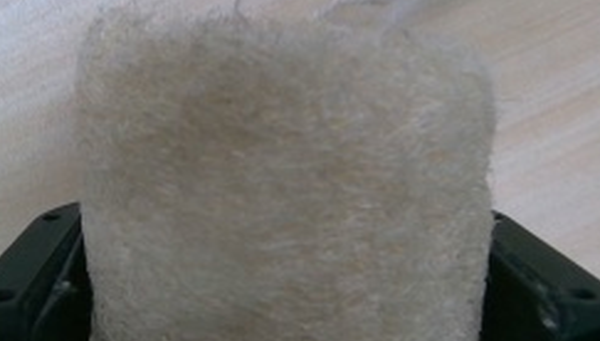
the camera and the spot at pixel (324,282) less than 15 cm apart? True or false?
true
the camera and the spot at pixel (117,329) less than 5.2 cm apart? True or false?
false
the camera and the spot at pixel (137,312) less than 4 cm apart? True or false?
false
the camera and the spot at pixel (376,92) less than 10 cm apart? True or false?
true
